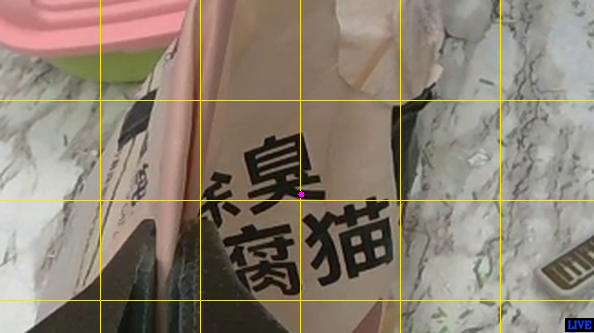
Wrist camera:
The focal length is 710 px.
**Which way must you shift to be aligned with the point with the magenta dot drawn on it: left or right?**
Right, as far as I can tell.

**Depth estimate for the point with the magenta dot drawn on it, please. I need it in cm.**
It's roughly 21.1 cm from the lens.

